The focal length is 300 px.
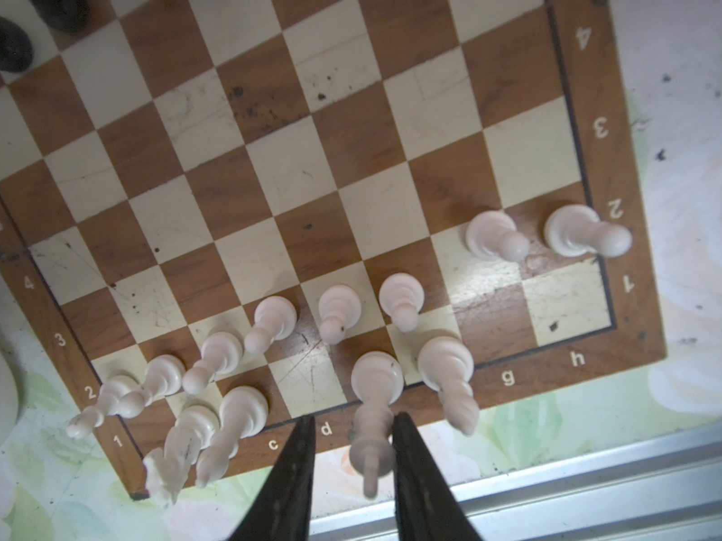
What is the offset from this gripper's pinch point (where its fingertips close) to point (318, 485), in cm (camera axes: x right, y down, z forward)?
(-2.0, 5.5, 6.4)

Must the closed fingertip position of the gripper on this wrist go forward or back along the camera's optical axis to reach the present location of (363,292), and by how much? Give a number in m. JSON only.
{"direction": "forward", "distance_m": 0.019}

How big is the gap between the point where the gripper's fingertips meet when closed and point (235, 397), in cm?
5.6

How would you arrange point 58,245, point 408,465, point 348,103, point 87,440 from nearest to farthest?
point 408,465 → point 348,103 → point 58,245 → point 87,440

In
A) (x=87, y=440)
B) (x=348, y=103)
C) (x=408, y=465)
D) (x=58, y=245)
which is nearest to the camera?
(x=408, y=465)

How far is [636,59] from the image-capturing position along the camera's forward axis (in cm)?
10.4

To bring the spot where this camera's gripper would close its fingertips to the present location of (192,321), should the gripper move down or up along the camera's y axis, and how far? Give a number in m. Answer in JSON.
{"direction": "up", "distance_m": 0.029}

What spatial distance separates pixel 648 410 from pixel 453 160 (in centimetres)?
13.5

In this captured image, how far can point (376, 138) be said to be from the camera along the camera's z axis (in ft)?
0.33

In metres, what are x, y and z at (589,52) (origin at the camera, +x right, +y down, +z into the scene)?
(0.069, -0.062, 0.091)

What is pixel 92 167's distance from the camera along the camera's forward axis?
11.1 cm

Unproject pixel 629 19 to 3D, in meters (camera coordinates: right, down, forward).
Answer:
(0.090, -0.079, 0.101)

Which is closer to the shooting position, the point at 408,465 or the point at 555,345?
the point at 408,465

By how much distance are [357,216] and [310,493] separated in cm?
8.1

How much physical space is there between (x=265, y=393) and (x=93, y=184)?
0.10 metres

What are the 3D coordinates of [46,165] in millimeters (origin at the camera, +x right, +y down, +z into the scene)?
(-120, -38, 113)

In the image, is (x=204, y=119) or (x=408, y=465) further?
(x=204, y=119)

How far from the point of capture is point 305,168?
0.11 m

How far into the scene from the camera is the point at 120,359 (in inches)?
5.15

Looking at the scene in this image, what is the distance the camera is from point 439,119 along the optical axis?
0.10 metres

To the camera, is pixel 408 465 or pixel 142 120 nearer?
pixel 408 465

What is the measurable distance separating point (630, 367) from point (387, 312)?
0.09 m

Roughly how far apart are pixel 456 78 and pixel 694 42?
3.24 inches

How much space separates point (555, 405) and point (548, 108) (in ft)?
0.38

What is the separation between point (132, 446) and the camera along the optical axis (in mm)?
143

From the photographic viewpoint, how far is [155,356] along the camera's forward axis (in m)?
0.13

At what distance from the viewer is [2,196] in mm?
117
